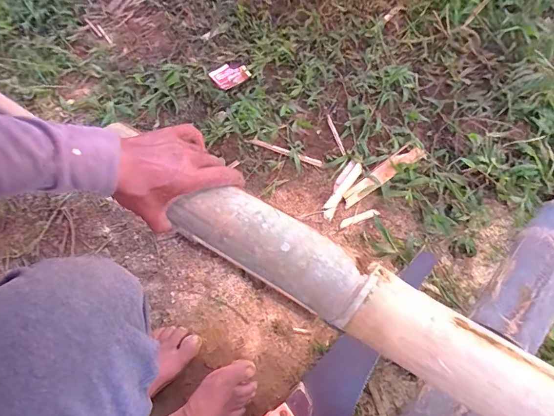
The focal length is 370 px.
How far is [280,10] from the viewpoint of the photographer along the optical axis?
1.014 metres

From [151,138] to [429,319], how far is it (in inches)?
13.84

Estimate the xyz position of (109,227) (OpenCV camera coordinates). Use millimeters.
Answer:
(-347, 41, 776)

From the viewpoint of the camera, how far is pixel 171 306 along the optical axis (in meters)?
0.697

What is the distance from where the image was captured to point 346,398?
0.583 metres

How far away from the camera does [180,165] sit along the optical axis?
410 millimetres

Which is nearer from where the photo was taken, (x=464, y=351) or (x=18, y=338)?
(x=18, y=338)

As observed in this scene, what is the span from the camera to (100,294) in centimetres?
30.9

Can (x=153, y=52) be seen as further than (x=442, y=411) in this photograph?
Yes

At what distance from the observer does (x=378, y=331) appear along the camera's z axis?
0.361 metres

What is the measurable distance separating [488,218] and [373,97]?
0.374 meters

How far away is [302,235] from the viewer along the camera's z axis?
39.9 centimetres

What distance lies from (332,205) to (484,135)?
14.54 inches

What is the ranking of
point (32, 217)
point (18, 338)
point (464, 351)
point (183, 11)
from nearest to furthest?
point (18, 338) → point (464, 351) → point (32, 217) → point (183, 11)

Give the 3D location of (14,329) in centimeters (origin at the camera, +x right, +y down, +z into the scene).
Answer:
(-19.1, 8.9, 27.5)

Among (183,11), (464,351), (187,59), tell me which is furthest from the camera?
(183,11)

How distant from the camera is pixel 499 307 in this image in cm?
51.7

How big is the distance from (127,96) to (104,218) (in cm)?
31.0

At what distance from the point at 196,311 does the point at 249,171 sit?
0.314 m

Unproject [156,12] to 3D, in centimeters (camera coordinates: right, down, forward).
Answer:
(-34.1, -55.3, 105.3)

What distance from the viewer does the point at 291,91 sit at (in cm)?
87.2

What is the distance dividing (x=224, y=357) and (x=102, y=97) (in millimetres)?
678

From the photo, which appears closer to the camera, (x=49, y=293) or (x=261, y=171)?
(x=49, y=293)
